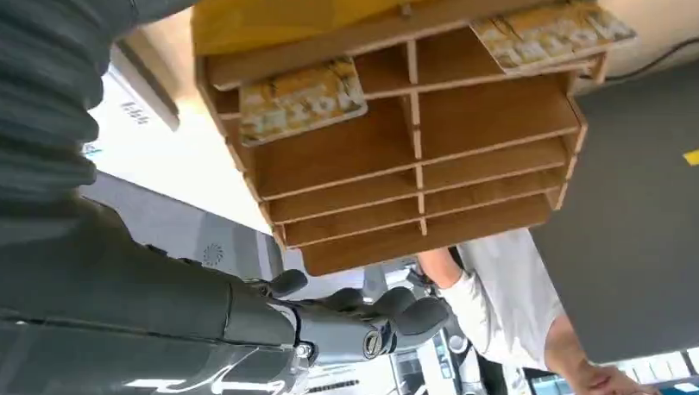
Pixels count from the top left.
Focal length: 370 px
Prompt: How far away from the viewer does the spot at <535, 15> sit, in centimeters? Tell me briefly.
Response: From the viewpoint of this photo, the spot at <535, 15> is 16.8 cm away.

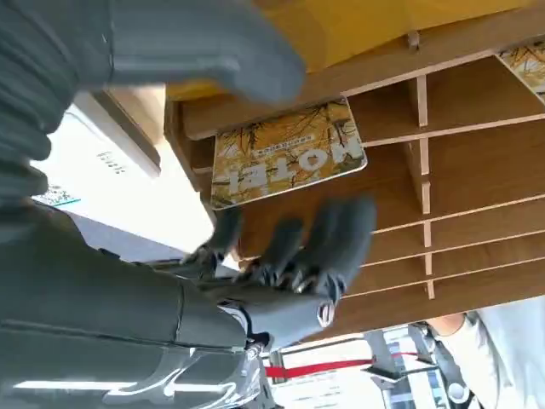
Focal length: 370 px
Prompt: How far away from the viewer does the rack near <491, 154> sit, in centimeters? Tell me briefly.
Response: From the viewpoint of this photo, the rack near <491, 154> is 18.6 cm away.

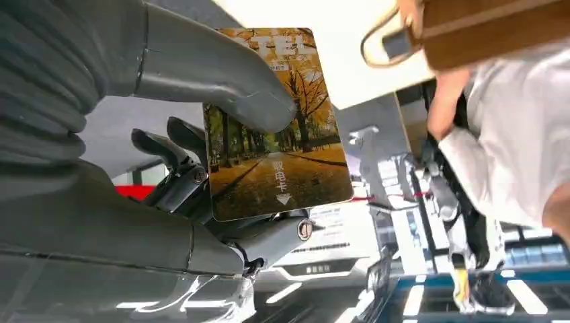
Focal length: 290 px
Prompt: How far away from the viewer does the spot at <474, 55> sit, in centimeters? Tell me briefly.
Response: From the viewpoint of this photo, the spot at <474, 55> is 21.1 cm away.

